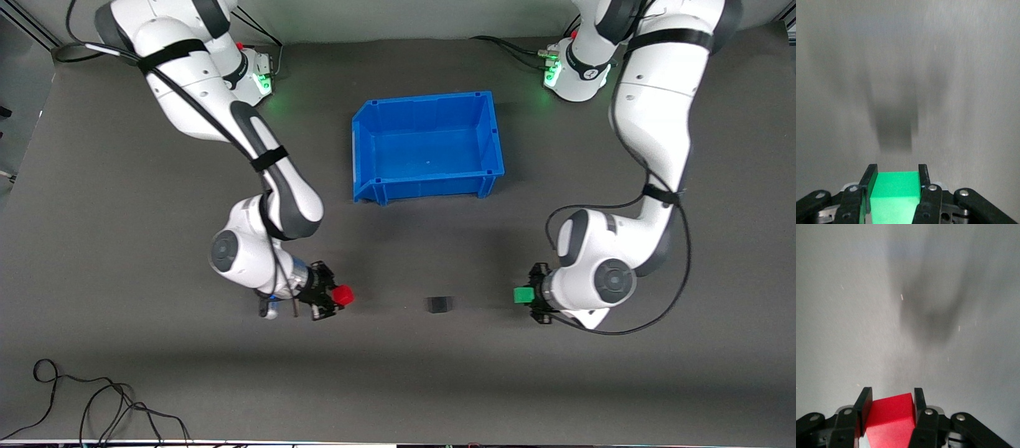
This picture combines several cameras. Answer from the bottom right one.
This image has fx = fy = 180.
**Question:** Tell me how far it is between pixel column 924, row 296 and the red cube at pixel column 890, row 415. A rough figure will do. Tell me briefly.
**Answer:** roughly 11 centimeters

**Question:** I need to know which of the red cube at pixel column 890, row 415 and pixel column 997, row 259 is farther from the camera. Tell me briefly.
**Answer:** Pixel column 997, row 259.

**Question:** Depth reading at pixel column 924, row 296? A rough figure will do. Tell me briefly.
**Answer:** It's about 18 centimeters away.

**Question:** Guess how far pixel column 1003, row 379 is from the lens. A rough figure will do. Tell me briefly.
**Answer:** Its depth is about 22 centimeters.

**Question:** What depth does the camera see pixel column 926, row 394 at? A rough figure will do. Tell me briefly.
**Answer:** It's about 25 centimeters away.

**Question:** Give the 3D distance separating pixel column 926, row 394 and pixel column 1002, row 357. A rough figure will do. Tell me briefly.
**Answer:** About 11 centimeters.

